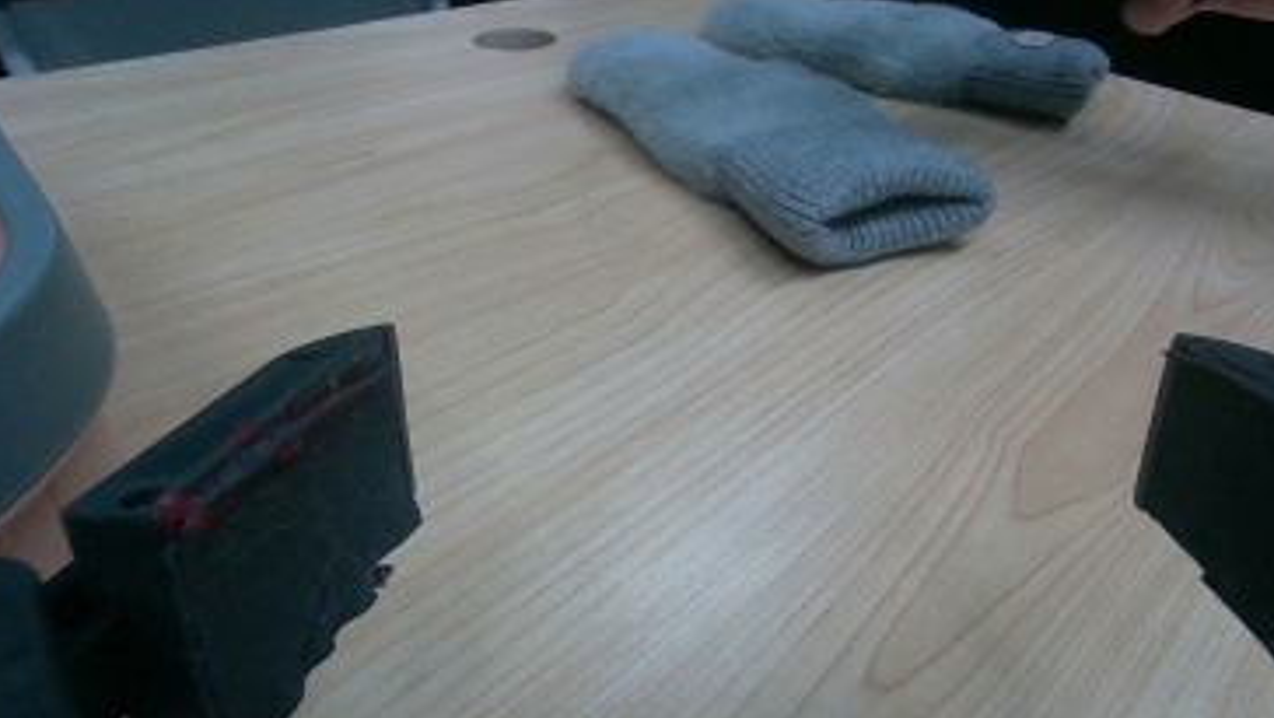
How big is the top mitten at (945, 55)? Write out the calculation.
Actual size ≈ 21.0 cm
Edges: (711, 13), (1097, 83)
Size in the image = √((1097 - 711)² + (83 - 13)²) = 392 px
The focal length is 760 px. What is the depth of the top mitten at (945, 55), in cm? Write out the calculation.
Distance from the camera = focal length · actual size / size in the image = 760 · 21.0 / 392 = 40.7 cm
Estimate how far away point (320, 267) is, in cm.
24.5
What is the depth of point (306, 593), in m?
0.069
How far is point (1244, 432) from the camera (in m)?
0.076
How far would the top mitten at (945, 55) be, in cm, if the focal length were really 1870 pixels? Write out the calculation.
Distance from the camera = focal length · actual size / size in the image = 1870 · 21.0 / 392 = 100.2 cm
